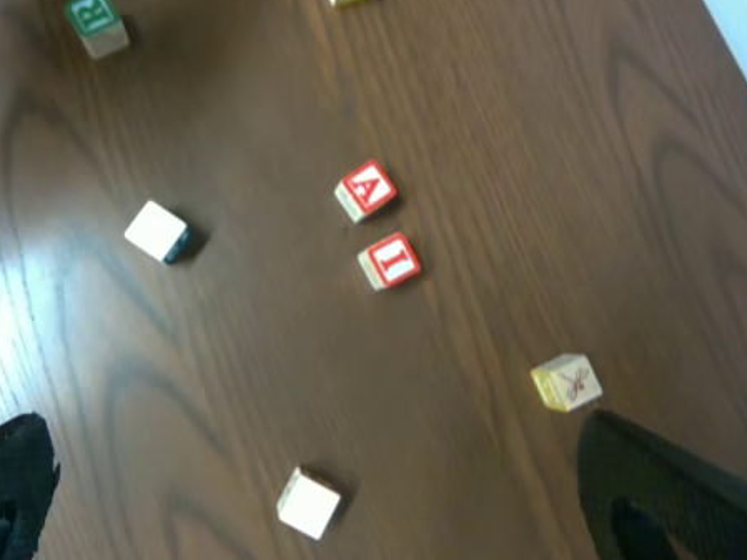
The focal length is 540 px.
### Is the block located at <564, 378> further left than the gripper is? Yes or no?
No

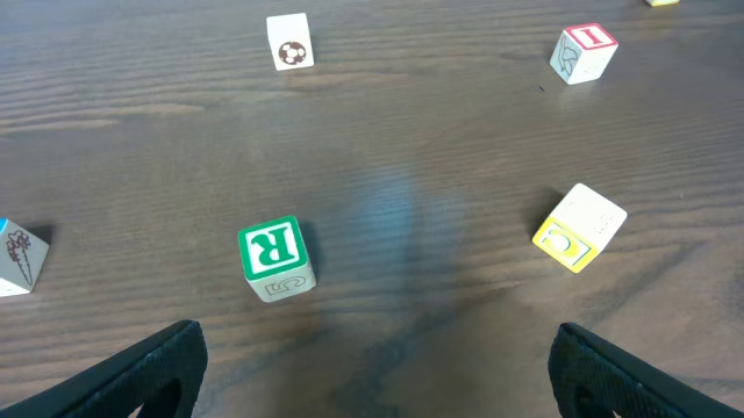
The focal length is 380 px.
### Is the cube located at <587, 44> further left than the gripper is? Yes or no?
No

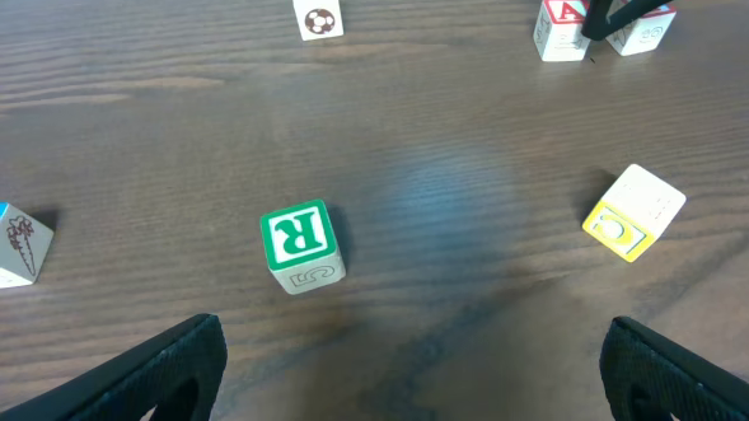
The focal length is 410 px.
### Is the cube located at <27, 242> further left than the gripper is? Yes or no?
Yes

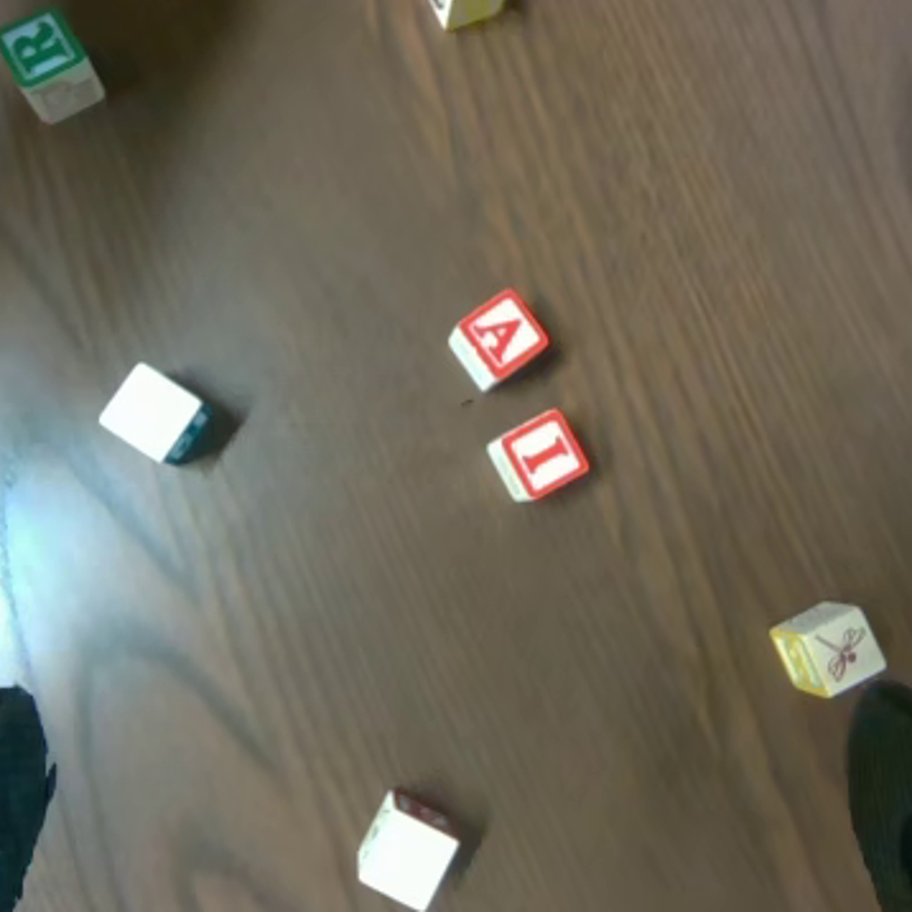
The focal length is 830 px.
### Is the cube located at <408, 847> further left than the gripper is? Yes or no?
Yes

